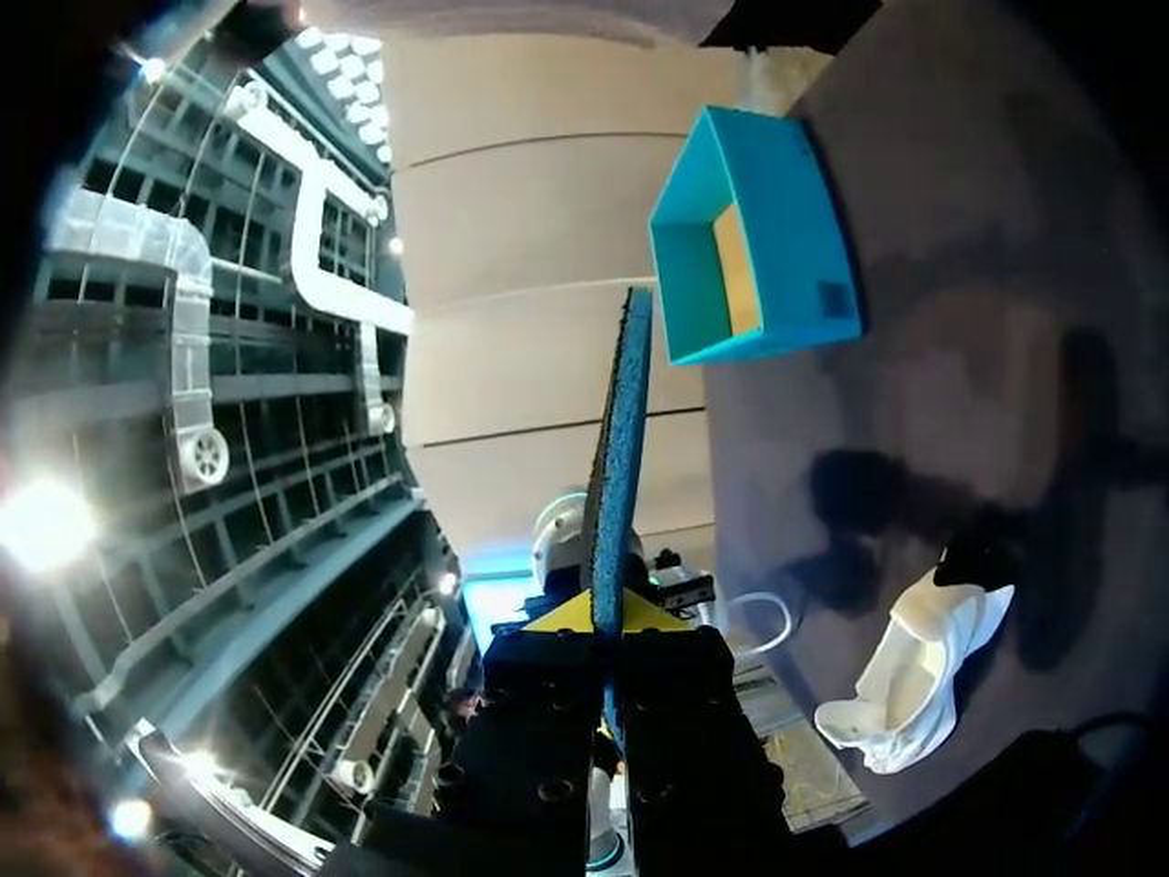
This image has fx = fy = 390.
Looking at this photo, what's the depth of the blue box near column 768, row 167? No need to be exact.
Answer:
318 millimeters
